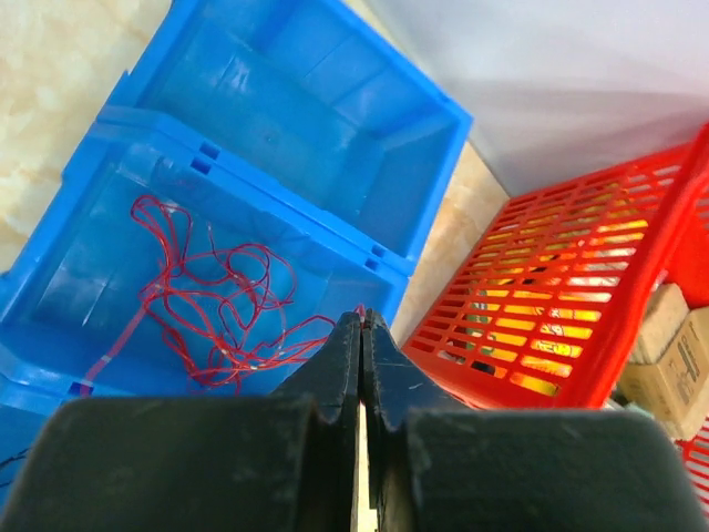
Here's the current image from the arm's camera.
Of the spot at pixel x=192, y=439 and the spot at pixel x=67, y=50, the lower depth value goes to the spot at pixel x=192, y=439.
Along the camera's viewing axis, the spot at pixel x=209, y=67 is 366 millimetres out.
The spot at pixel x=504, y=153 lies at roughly 526 millimetres from the camera.
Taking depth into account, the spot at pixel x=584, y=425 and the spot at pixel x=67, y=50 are 408 millimetres apart.
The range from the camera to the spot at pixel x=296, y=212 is 292 millimetres.
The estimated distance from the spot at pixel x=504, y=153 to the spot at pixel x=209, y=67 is 345 millimetres.
